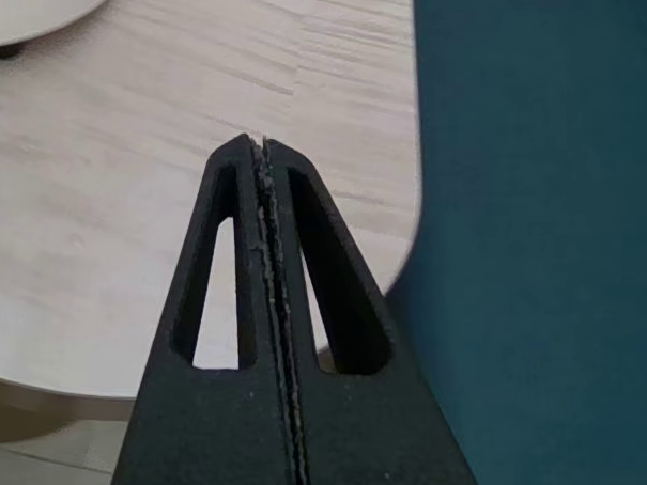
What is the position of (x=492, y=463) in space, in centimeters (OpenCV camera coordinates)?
(13.3, 17.9, 60.9)

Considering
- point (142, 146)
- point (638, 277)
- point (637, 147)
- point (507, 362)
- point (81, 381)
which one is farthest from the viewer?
point (637, 147)

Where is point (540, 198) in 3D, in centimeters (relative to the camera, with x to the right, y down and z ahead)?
(23.6, -5.1, 82.4)

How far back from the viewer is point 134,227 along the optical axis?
0.275 meters

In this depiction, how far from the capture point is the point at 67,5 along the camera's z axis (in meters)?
0.305

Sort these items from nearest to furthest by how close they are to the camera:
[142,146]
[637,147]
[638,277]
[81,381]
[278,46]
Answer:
[81,381] → [142,146] → [278,46] → [638,277] → [637,147]

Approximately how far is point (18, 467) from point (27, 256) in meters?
0.804

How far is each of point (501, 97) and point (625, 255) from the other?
247mm

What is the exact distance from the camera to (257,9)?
0.390 m

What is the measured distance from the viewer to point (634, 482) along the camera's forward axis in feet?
2.104

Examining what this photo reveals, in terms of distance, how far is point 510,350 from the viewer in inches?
26.90

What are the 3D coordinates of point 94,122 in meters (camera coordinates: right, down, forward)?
(-0.105, -0.055, 0.302)

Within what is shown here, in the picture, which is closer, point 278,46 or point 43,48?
point 43,48

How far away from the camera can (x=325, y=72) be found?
372 millimetres

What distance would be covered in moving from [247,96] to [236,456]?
11.34 inches

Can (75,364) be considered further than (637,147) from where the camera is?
No

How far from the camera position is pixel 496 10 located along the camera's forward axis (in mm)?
1046

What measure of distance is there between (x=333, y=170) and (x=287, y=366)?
248mm

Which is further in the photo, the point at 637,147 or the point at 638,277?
the point at 637,147

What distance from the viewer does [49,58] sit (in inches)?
12.54

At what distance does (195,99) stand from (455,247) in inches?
18.16

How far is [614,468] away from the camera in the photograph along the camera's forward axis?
2.106ft

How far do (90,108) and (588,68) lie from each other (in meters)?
0.865
